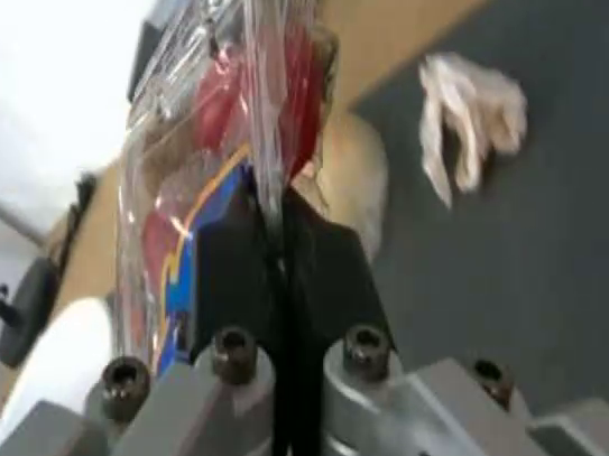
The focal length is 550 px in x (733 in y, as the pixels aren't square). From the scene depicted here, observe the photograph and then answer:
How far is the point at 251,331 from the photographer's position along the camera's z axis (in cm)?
9.9

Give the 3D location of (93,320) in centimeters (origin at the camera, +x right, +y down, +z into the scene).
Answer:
(-17.5, 5.8, 43.2)

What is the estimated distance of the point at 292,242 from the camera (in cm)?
12.5

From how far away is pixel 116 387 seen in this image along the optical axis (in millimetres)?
87

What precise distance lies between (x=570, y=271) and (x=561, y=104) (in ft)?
0.245

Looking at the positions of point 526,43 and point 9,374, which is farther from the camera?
point 9,374

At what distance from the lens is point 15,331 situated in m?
0.807

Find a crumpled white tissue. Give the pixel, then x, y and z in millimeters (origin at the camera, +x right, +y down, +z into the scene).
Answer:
(473, 113), at (91, -48, 317)

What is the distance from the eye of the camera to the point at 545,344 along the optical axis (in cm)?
26.5

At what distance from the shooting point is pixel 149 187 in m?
0.162

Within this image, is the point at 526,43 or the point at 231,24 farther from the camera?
the point at 526,43

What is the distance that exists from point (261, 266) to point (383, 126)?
301mm

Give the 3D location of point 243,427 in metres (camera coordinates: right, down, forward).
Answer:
(-0.010, 0.024, 0.087)

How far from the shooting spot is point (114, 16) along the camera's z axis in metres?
0.707

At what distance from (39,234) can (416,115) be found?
871mm

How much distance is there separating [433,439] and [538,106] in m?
0.270

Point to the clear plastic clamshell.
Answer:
[227, 89]

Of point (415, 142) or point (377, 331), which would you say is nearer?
point (377, 331)

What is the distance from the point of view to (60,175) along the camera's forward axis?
90.4 cm
